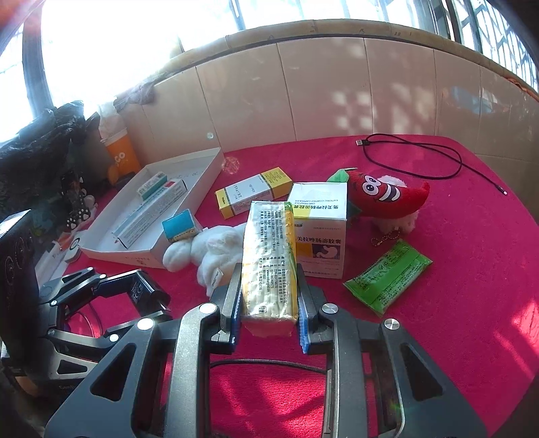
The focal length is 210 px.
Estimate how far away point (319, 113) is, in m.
0.429
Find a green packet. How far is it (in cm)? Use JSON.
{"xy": [380, 285], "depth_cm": 16.2}
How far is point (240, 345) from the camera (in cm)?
16.2
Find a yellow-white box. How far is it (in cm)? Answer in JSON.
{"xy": [319, 204], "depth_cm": 15.9}
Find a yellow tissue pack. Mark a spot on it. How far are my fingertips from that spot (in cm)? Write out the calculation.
Where the fingertips would meet: pixel (268, 277), depth: about 12.9 cm
Yellow tissue pack: pixel (268, 263), depth: about 10.0 cm
Forward = object depth - fingertip depth = 10.0 - 12.9 = -2.9 cm
Right of the fingertips: about 0.0 cm
Down from the fingertips: about -1.5 cm
Total distance = sqrt(forward^2 + right^2 + down^2) = sqrt((-2.9)^2 + 0.0^2 + (-1.5)^2) = 3.3 cm
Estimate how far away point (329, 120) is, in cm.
43.7
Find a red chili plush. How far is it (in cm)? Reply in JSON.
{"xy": [377, 198], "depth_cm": 17.4}
